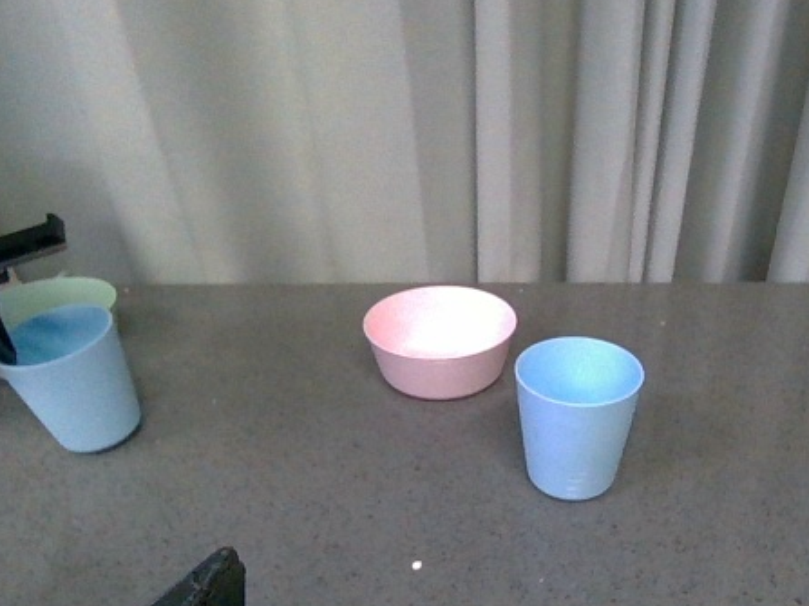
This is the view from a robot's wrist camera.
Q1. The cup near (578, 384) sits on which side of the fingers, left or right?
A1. right

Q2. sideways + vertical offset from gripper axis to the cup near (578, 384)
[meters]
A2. right by 0.06, then down by 0.16

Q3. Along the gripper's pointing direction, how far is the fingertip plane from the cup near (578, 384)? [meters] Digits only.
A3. 0.35

